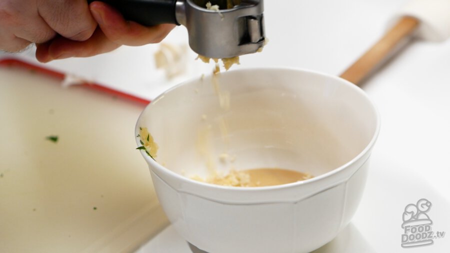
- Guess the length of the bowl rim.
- 13.3 cm
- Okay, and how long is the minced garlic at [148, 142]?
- 2.0 cm
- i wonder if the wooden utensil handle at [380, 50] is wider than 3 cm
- no
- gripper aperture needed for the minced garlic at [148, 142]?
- 1.1 cm
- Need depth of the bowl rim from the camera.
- 40.3 cm
